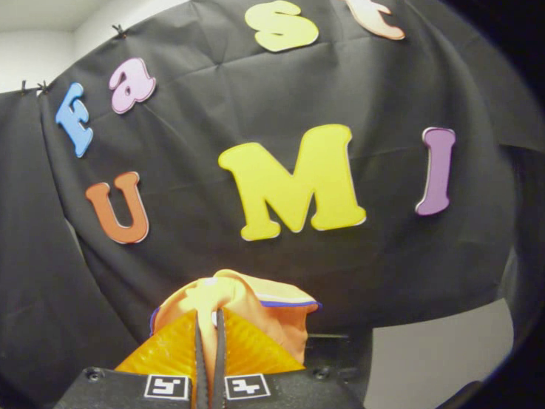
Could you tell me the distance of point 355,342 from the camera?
801 mm

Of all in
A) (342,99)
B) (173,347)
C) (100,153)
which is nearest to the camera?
(173,347)

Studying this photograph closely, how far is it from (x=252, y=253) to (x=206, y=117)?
0.473 metres

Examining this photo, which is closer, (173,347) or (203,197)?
(173,347)

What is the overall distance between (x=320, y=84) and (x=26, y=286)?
1270 mm

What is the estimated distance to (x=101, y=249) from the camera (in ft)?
2.491

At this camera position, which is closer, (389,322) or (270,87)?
(270,87)

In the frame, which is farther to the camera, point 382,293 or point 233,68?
point 382,293

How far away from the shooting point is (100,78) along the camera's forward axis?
596 millimetres

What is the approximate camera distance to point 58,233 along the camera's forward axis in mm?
672

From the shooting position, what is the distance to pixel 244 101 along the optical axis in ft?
1.873

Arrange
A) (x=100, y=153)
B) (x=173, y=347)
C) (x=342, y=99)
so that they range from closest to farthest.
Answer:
1. (x=173, y=347)
2. (x=342, y=99)
3. (x=100, y=153)

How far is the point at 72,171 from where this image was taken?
70.6 cm

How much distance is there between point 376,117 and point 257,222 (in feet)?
1.564

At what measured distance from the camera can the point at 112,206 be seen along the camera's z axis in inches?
28.26

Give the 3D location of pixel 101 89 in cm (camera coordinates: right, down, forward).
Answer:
(-58.6, -51.1, 60.9)

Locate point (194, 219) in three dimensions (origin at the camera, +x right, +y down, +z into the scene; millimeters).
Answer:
(-236, 52, 701)

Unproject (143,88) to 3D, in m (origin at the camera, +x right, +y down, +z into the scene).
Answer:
(-0.369, -0.428, 0.577)

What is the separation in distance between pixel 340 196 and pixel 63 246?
3.434 feet

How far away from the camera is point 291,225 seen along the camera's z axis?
0.669 meters

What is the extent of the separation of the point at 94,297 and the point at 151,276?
0.325 meters

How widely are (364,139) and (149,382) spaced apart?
2.123ft

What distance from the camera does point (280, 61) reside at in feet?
1.709
